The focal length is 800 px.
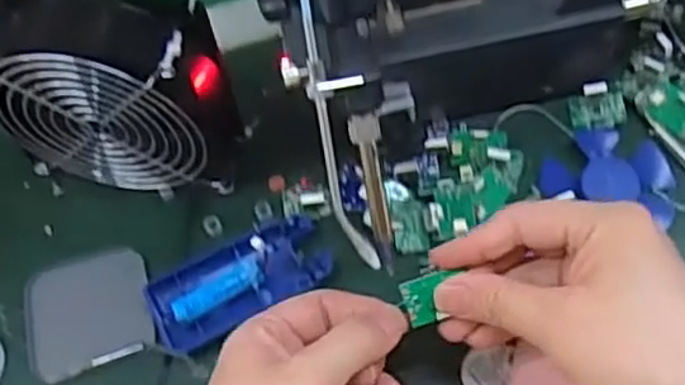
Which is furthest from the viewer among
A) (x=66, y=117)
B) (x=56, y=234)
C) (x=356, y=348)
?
(x=56, y=234)

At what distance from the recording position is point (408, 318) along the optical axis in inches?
13.97

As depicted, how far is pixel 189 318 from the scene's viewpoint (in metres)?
0.42

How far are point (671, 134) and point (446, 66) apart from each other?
0.13m

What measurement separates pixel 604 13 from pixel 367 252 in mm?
197

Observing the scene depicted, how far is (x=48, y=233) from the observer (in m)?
0.46

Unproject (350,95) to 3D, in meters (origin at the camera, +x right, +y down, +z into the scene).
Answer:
(0.003, -0.038, 0.312)

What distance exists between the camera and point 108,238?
0.46 m

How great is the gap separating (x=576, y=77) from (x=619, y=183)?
69 mm

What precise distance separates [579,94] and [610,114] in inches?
0.85

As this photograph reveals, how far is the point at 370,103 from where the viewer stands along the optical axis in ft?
1.03

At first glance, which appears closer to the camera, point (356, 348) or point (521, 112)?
point (356, 348)

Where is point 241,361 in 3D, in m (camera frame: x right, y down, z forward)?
(-0.042, 0.070, 0.331)

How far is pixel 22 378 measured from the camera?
42.0 centimetres

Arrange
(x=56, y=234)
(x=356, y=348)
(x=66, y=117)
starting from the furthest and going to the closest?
(x=56, y=234) → (x=66, y=117) → (x=356, y=348)

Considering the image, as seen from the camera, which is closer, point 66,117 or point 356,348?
point 356,348

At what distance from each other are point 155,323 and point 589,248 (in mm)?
228

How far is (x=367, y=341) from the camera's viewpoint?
0.33 meters

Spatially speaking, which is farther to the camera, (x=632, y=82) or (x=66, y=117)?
(x=632, y=82)

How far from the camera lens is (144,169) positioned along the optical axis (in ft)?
1.45

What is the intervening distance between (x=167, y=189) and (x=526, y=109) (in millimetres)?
213

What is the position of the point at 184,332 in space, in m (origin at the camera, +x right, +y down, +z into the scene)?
(-0.081, 0.072, 0.415)

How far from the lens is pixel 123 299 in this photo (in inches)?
17.02
